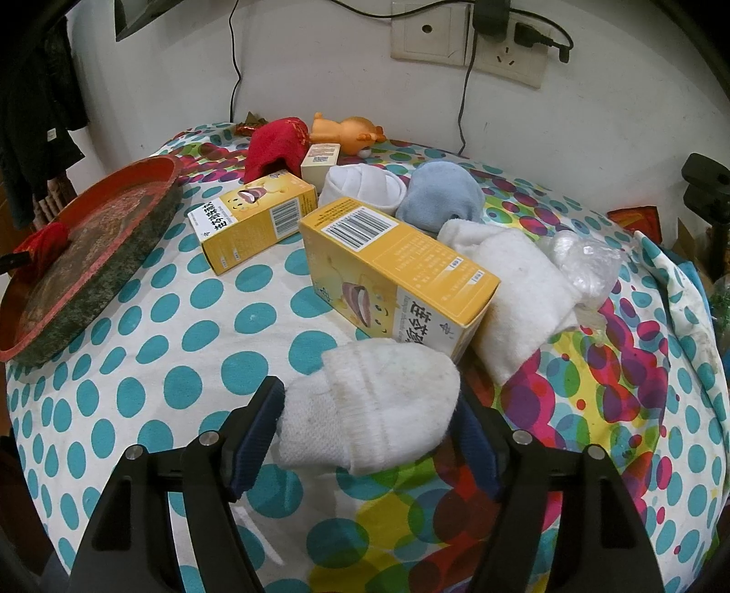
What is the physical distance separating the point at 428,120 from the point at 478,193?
176mm

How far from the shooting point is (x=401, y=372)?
9.6 cm

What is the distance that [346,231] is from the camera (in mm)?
114

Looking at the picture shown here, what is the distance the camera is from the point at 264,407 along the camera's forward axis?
3.41 inches

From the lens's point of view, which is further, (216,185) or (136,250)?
(216,185)

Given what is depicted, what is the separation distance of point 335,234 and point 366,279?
0.077 ft

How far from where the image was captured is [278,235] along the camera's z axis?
184mm

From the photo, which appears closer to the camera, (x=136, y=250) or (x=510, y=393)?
(x=510, y=393)

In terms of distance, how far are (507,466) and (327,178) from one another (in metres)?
0.170

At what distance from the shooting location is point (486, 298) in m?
0.092

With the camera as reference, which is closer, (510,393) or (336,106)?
(510,393)

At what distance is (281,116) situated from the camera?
1.127 ft

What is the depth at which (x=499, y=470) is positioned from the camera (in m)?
0.061

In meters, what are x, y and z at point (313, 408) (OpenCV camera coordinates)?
(-0.017, 0.034, 0.092)

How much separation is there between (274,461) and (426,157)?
0.317m

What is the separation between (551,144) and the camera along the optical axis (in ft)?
0.730

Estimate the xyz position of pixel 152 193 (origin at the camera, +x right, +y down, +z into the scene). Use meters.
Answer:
(-0.274, -0.150, 0.265)
